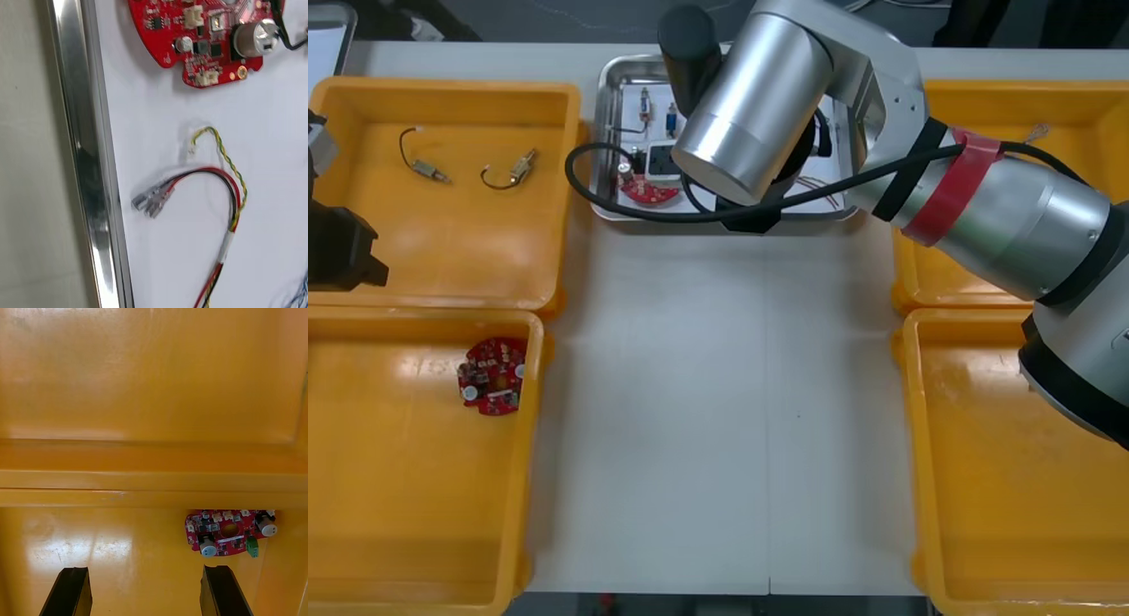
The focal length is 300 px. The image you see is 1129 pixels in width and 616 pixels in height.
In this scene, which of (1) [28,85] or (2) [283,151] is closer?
(1) [28,85]

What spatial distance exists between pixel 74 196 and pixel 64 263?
0.044 meters

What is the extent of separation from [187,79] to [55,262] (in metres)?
0.128

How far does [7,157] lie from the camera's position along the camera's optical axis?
146mm

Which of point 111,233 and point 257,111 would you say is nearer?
point 111,233

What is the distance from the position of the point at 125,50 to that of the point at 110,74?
14 mm

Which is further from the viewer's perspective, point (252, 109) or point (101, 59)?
point (252, 109)

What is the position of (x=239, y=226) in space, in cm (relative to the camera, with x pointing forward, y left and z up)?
(20.8, -6.0, -5.2)

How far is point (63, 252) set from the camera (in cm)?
16.9

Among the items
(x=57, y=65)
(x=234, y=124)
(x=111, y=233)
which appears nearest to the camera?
(x=57, y=65)

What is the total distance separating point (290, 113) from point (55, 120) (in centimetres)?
14.4

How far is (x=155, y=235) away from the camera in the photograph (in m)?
0.186

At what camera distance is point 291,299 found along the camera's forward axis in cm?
24.7

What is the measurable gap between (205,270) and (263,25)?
0.510ft

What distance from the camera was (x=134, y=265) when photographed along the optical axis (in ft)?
0.612

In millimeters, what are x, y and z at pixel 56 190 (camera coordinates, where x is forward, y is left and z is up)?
(159, 53, -20)

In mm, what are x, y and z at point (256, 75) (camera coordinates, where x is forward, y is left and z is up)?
(182, -60, 45)

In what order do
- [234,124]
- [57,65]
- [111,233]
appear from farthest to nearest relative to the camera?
[234,124]
[111,233]
[57,65]

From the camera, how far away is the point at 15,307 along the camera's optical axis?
0.550 ft

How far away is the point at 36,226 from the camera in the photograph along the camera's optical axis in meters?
0.160

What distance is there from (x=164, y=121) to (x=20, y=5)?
87 millimetres

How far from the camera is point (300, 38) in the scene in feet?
0.610

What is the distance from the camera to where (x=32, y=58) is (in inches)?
5.53
